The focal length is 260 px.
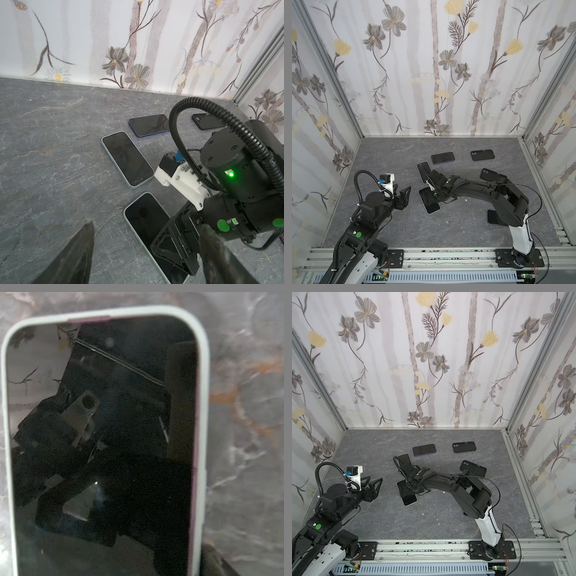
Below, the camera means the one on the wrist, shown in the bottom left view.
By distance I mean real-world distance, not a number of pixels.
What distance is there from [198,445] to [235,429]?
16 mm

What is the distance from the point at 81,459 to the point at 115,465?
0.042 ft

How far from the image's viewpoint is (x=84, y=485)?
9.6cm

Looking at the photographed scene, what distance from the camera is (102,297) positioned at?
9.1cm

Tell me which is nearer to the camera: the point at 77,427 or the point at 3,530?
the point at 77,427

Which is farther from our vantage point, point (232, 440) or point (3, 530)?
point (3, 530)

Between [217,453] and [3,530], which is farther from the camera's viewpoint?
[3,530]

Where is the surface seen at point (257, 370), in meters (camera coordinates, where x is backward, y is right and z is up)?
(-0.091, 0.035, 0.019)

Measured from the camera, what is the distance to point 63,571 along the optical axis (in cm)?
10.5

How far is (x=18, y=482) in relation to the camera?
0.101 meters

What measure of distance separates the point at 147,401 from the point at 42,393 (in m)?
0.039

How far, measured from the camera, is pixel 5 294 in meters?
0.096

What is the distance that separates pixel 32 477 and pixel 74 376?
1.64 inches

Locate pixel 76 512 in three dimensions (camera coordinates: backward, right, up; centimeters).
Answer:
(-9.9, -2.5, -2.8)

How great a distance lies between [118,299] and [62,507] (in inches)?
2.99

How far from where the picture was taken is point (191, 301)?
0.088 metres

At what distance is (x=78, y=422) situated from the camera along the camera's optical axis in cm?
9.2

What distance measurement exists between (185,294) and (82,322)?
0.114 ft

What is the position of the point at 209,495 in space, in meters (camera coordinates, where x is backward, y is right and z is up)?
(-0.101, 0.023, -0.020)

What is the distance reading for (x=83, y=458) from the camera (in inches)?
3.72

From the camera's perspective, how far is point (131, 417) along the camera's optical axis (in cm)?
8.9
